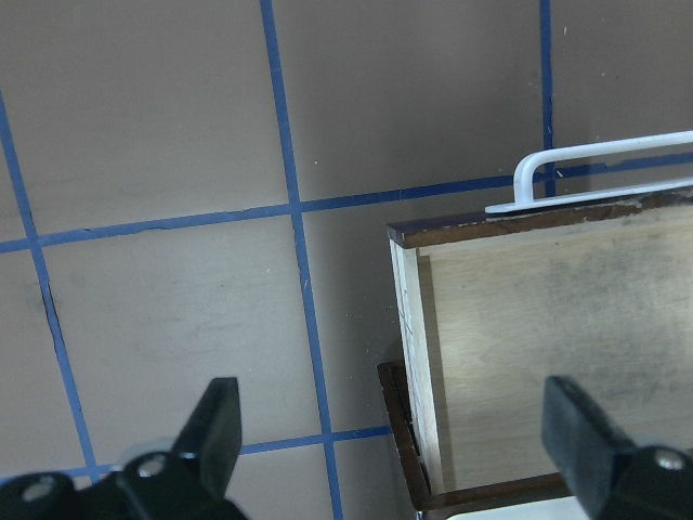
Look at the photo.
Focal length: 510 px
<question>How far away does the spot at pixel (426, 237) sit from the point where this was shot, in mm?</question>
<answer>289 mm</answer>
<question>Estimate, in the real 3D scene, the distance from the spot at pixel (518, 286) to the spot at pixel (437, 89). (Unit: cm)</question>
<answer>20 cm</answer>
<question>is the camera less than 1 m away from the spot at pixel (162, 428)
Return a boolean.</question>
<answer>true</answer>
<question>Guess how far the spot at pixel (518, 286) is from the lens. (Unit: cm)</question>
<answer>37 cm</answer>
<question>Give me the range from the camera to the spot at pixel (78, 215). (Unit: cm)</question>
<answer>46 cm</answer>
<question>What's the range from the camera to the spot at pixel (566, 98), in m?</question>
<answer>0.46 m</answer>
